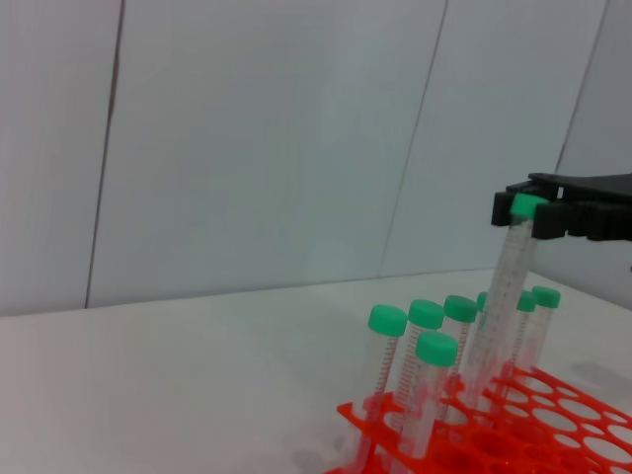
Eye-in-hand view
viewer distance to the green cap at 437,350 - 30.4 centimetres.
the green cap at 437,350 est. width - 2.0 centimetres.
